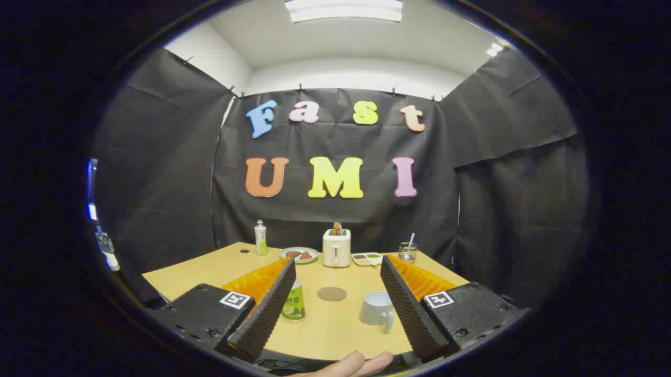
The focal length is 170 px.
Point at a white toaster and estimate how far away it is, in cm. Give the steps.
Pixel: (336, 247)
Edge pixels: (322, 247), (350, 248)
Apparent span = √((350 - 322)² + (248 - 247)²) = 28 px
Actual span ≈ 12.3 cm
Distance = focal length × actual span / apparent span = 170 × 12.3 / 28 = 74.7 cm
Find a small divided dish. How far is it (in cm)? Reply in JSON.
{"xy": [367, 258], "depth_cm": 76.7}
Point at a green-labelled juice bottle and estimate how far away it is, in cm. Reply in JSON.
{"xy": [294, 300], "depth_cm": 27.8}
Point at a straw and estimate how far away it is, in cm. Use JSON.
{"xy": [411, 239], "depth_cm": 77.0}
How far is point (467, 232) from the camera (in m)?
0.850
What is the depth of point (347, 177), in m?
1.061
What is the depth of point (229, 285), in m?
0.078
